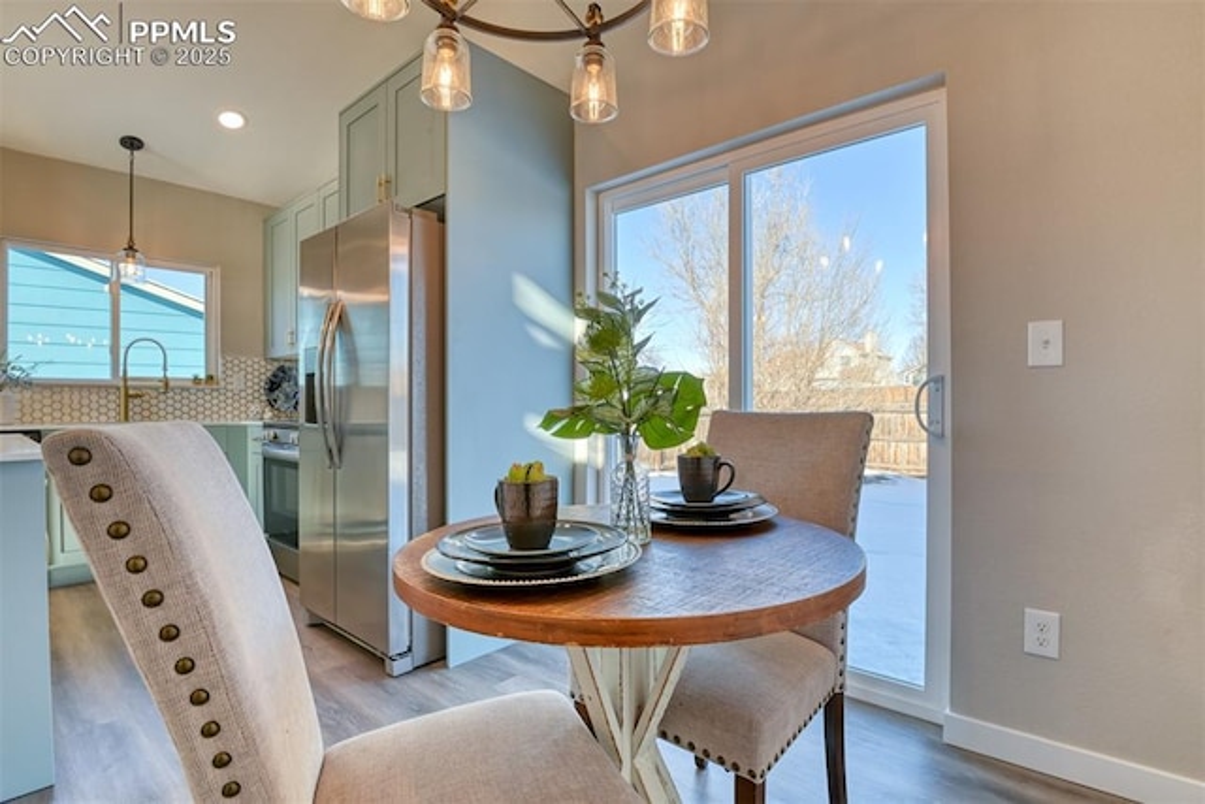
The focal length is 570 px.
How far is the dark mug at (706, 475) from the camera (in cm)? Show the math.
Opposite edges: (678, 475), (736, 475)
True size ≈ 12.9 cm
Size in pixels = 736 - 678 = 58 px
Distance = focal length * true size / size in pixels = 570 * 12.9 / 58 = 126.8 cm
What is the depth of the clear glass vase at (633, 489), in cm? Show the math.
Opposite edges: (629, 433), (637, 544)
True size ≈ 21.4 cm
Size in pixels = sqrt((637 - 629)^2 + (544 - 433)^2) = 111 px
Distance = focal length * true size / size in pixels = 570 * 21.4 / 111 = 109.9 cm
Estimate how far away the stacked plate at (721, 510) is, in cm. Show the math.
Opposite edges: (649, 509), (778, 510)
True size ≈ 27.3 cm
Size in pixels = sqrt((778 - 649)^2 + (510 - 509)^2) = 129 px
Distance = focal length * true size / size in pixels = 570 * 27.3 / 129 = 120.6 cm
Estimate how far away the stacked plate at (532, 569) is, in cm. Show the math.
Opposite edges: (421, 561), (642, 549)
True size ≈ 32.5 cm
Size in pixels = sqrt((642 - 421)^2 + (561 - 549)^2) = 221 px
Distance = focal length * true size / size in pixels = 570 * 32.5 / 221 = 83.8 cm
